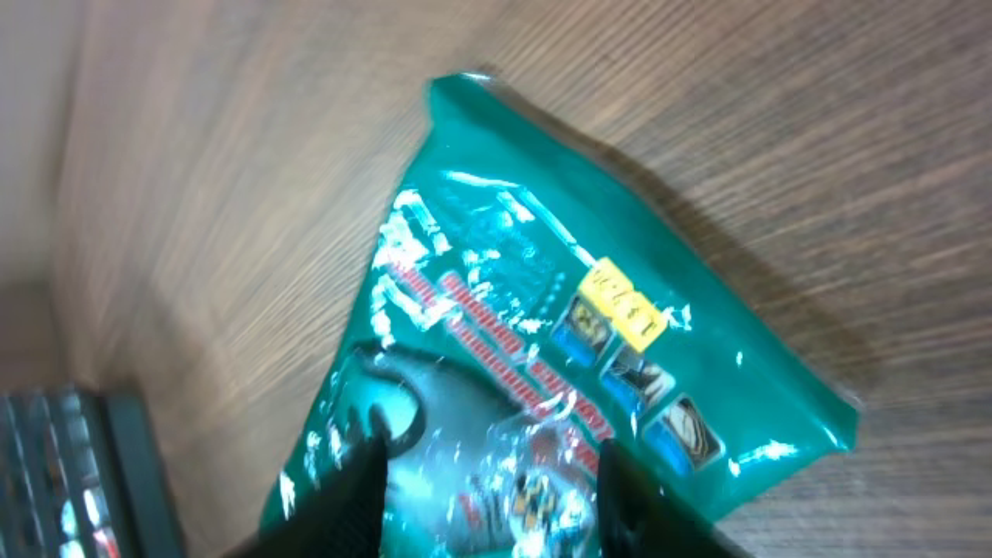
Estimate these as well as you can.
1. how far forward must the claw go to be level with the green pouch
(in inches) Digits only.
1.8
2. Compute the x-y correction (end-effector frame, no approach) needed to point the gripper at the green pouch. (in inches) Digits only. Count right and down as positive.
[+0.6, +0.0]
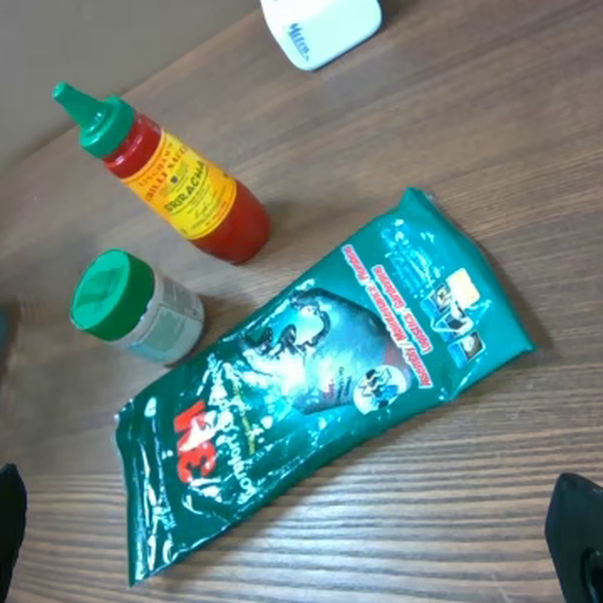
3. how far forward must the claw go to be level with the green pouch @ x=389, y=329
(in inches) Digits only.
8.4
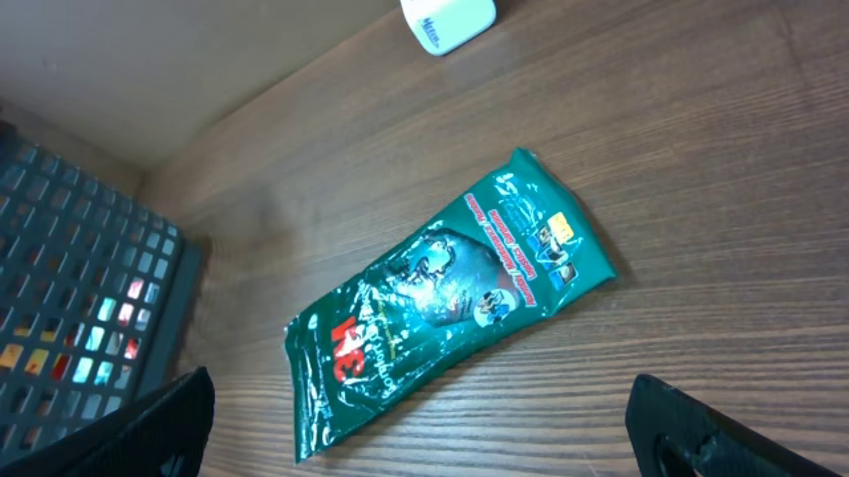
4. how far forward must the claw go to be level with the green pouch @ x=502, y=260
(in inches) Digits only.
8.4
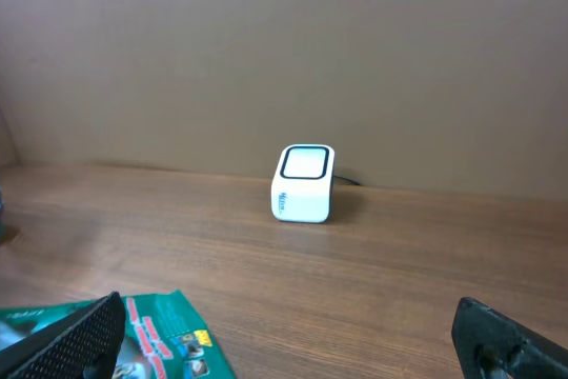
5. how far forward must the claw go to be level with the green pouch
(in inches) Digits only.
5.7
